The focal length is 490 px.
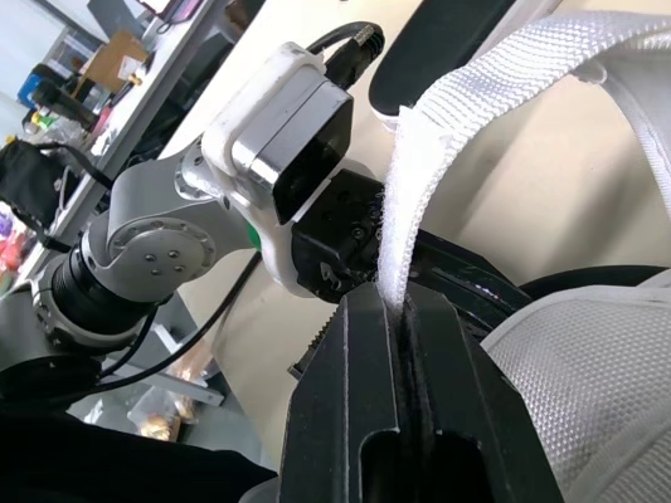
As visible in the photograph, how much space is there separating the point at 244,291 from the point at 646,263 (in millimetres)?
269

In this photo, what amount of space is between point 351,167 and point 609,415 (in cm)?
14.7

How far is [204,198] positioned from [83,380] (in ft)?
0.534

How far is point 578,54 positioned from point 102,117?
1697 mm

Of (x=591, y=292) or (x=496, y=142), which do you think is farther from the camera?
(x=496, y=142)

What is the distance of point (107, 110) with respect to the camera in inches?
61.70

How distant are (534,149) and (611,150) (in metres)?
0.038

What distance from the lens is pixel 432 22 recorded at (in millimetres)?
307

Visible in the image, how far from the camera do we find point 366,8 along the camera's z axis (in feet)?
1.496

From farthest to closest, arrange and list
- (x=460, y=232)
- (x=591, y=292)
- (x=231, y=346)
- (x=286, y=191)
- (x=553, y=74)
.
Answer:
1. (x=231, y=346)
2. (x=460, y=232)
3. (x=286, y=191)
4. (x=591, y=292)
5. (x=553, y=74)

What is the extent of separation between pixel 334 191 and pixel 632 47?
5.08 inches

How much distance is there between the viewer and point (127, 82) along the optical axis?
5.099ft

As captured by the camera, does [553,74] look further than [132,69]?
No

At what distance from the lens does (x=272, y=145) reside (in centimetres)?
15.2

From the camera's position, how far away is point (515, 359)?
0.394 feet

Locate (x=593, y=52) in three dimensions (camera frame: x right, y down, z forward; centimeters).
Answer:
(4.0, -3.1, 7.5)

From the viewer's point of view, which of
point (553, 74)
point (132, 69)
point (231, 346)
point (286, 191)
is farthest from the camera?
point (132, 69)

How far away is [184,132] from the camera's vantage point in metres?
0.679

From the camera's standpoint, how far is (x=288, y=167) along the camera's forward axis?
6.12 inches

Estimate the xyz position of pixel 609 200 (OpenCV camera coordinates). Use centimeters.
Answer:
(11.3, -2.1, 19.9)

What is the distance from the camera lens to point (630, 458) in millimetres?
87

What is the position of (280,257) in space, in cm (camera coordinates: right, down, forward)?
(-2.3, 0.2, 20.9)

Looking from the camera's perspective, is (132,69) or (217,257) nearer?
(217,257)
